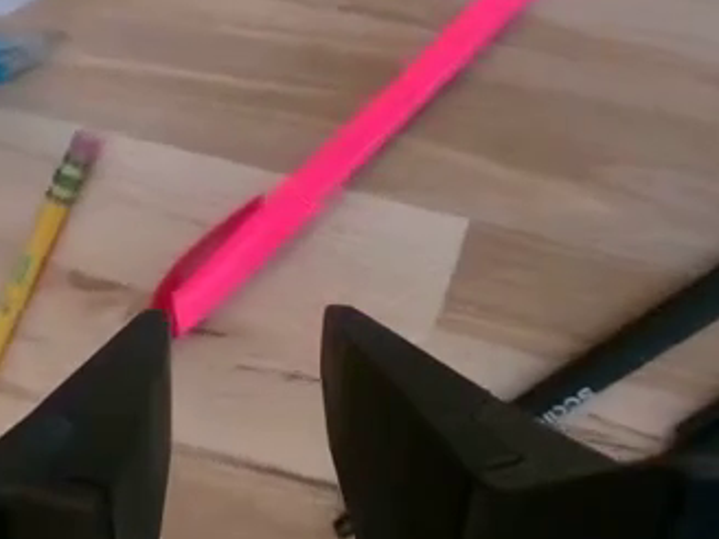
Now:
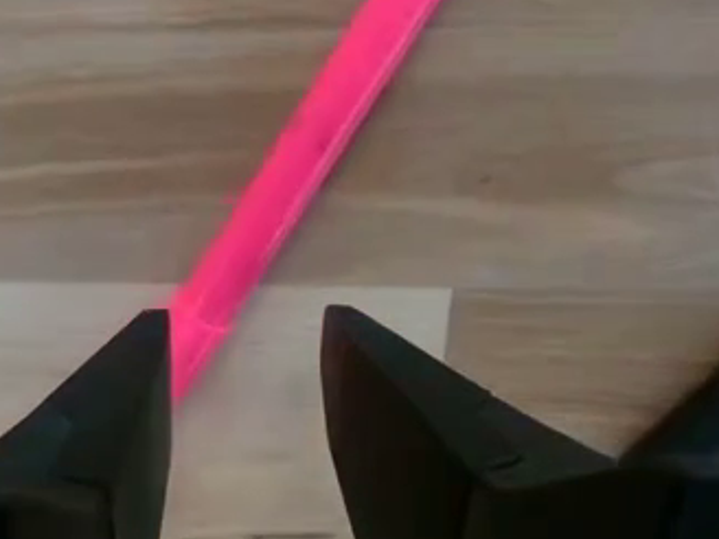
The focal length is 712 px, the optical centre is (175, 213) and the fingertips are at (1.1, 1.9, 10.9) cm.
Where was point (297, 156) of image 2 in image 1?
[387, 109]
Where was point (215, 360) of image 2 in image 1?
[299, 236]
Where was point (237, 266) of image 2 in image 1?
[329, 172]
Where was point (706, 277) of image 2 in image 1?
[638, 250]
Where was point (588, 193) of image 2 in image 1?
[571, 174]
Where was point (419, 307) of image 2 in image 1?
[444, 229]
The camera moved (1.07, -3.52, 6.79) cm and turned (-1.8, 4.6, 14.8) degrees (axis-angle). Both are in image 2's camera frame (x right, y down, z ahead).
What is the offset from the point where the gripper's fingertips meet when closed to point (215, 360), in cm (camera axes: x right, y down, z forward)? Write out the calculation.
Match in image 1: (299, 236)
Lens distortion: small
Corrected for the turn = (299, 236) rotated by (1.8, -4.6, -14.8) degrees = (240, 189)
Disparity in y = 189 - 360 = -171 px
Pixels from centre = 189 - 213 = -24 px
Depth = (focal length × move down - pixels from centre × move ahead) / disparity = (712 × (-3.52) - (-24) × 6.79) / (-171) = (-2506.24 - (-162.96)) / (-171) = -2343.28 / (-171) = 13.7 cm
Right of the camera = (x - centre x) × depth / focal length = (215 - 175) × 13.7 / 712 = 0.8 cm
Down from the camera = (y - centre y) × depth / focal length = (360 - 213) × 13.7 / 712 = 2.8 cm
Offset = (right, down, depth) - fingertips = (0.8, 2.8, 13.7) - (1.1, 1.9, 10.9) = (-0.3, 0.9, 2.8) cm
If I closed now, would that point be between the fingertips? no
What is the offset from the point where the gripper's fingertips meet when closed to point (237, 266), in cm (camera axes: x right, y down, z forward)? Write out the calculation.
Match in image 1: (329, 172)
Lens distortion: small
Corrected for the turn = (329, 172) rotated by (1.8, -4.6, -14.8) degrees = (253, 120)
Disparity in y = 120 - 266 = -146 px
Pixels from centre = 120 - 213 = -93 px
Depth = (focal length × move down - pixels from centre × move ahead) / disparity = (712 × (-3.52) - (-93) × 6.79) / (-146) = (-2506.24 - (-631.47)) / (-146) = -1874.77 / (-146) = 12.8 cm
Right of the camera = (x - centre x) × depth / focal length = (237 - 175) × 12.8 / 712 = 1.1 cm
Down from the camera = (y - centre y) × depth / focal length = (266 - 213) × 12.8 / 712 = 1.0 cm
Offset = (right, down, depth) - fingertips = (1.1, 1.0, 12.8) - (1.1, 1.9, 10.9) = (0.0, -0.9, 1.9) cm
If I closed now, would that point be between the fingertips? no
